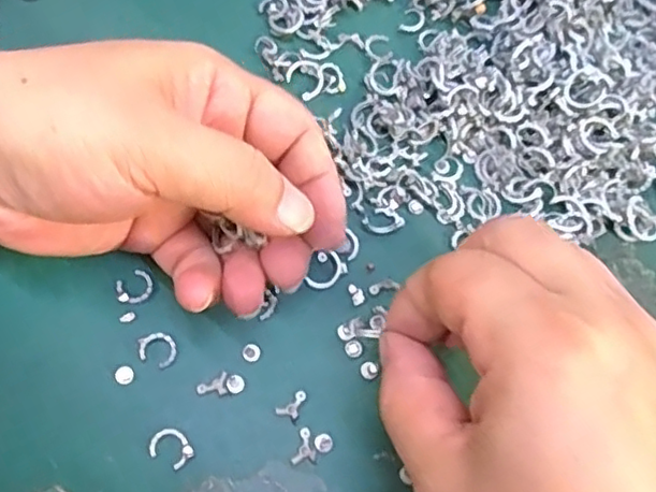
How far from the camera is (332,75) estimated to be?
0.872ft

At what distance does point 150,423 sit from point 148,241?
6.1 centimetres

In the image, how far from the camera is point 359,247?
24.9 cm

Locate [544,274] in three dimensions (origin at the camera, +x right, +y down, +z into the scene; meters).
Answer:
(0.055, 0.007, 0.176)

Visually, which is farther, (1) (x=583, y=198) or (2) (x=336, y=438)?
(1) (x=583, y=198)

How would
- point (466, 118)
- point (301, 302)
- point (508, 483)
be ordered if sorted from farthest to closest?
point (466, 118), point (301, 302), point (508, 483)

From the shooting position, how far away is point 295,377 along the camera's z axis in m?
0.230

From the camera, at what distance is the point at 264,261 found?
0.680 ft

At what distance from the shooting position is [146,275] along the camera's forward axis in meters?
0.231

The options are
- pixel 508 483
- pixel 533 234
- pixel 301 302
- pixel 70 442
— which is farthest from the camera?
pixel 301 302

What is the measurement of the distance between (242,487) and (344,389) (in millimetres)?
47

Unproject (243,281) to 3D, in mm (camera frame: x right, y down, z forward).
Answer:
(-26, 11, 203)

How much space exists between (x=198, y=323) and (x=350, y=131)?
9.6cm

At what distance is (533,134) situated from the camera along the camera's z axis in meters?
0.266

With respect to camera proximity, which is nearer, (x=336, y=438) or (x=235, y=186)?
(x=235, y=186)

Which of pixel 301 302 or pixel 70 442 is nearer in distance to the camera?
pixel 70 442

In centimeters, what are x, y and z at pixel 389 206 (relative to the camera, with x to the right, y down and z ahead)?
(2.3, -1.5, 25.5)

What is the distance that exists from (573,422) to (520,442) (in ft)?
0.040

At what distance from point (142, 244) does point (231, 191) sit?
0.056m

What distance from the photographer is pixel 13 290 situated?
21.9 cm

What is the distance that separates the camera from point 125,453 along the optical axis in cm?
21.2

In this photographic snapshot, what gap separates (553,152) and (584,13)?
0.211 feet

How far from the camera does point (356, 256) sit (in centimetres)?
24.8
